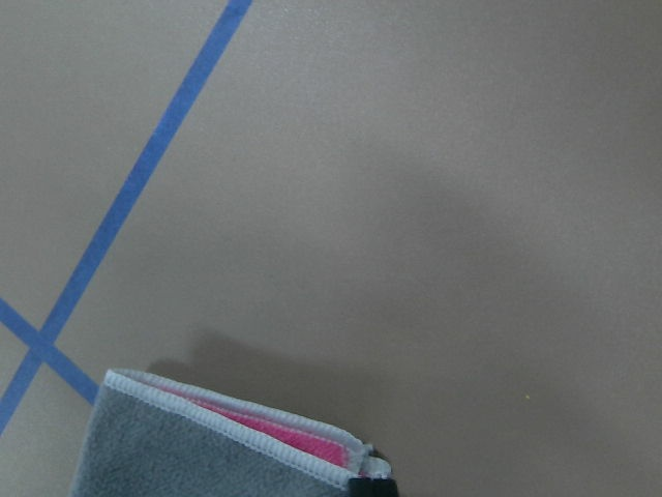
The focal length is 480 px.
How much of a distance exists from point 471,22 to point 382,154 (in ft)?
0.202

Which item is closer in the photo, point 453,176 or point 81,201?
point 453,176

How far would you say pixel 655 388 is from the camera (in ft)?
0.564

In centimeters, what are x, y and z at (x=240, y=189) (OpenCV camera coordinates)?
(-4.0, -2.5, 21.0)

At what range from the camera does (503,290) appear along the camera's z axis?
0.184 meters

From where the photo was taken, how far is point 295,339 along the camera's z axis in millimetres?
204

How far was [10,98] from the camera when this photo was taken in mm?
240

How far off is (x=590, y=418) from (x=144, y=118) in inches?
8.87

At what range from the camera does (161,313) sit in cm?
21.9

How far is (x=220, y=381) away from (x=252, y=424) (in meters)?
0.034

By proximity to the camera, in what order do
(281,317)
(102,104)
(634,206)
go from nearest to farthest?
(634,206) < (281,317) < (102,104)

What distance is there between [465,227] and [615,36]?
0.088m

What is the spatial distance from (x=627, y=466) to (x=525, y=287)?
7.4 cm

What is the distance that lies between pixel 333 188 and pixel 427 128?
1.77 inches

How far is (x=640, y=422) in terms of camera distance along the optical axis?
173 mm

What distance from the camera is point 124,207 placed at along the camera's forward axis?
0.224 meters

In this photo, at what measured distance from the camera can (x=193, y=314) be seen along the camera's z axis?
0.215 m

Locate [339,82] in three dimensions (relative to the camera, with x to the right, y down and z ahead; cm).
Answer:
(0.4, -6.9, 20.0)

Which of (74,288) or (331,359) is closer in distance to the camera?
(331,359)

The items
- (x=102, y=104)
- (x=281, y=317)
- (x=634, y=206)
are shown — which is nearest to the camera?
(x=634, y=206)

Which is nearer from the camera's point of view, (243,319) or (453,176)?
(453,176)

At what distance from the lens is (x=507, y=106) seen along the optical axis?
0.184m

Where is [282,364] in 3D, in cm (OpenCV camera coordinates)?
(-2.1, 5.1, 20.5)
